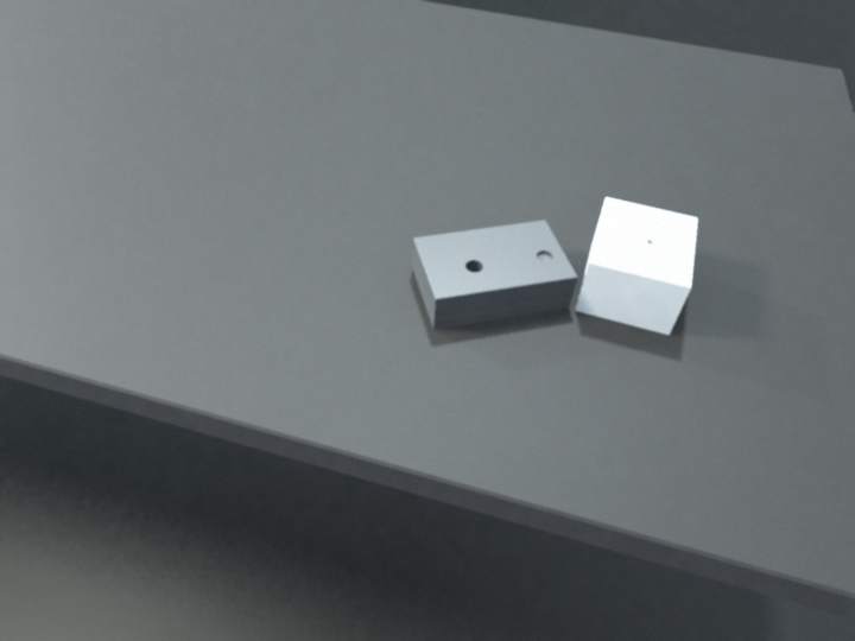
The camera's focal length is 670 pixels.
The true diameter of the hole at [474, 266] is 14 mm.
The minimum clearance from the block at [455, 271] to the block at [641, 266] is 5 mm.
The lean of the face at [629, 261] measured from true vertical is 90°.
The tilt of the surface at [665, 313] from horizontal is 90°.
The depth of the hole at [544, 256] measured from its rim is 3 mm.
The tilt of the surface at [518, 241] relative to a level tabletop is 0°.
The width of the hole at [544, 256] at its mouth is 13 mm.
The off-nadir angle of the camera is 42°.
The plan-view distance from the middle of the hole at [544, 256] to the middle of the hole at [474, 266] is 58 mm.
